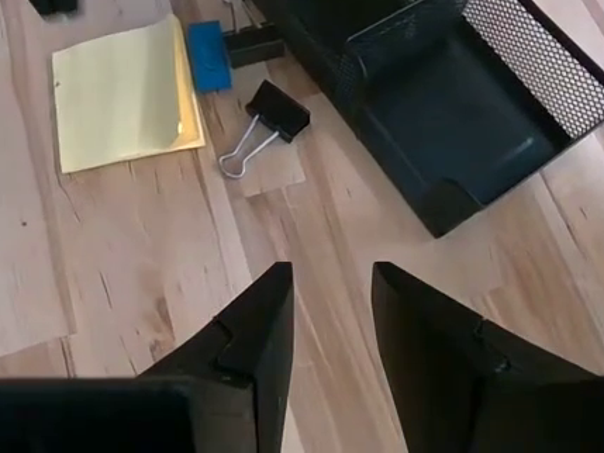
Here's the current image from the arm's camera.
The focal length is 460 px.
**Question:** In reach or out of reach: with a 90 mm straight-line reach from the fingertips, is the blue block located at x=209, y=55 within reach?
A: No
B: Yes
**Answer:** A

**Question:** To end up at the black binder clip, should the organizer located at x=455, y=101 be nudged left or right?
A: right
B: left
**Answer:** B

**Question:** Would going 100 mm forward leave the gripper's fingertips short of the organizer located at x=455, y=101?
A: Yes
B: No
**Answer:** A

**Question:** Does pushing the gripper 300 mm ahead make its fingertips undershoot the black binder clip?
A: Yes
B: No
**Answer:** B

